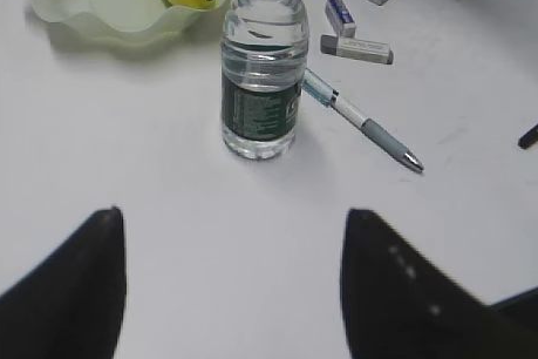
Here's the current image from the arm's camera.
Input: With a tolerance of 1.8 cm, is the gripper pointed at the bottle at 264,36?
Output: No
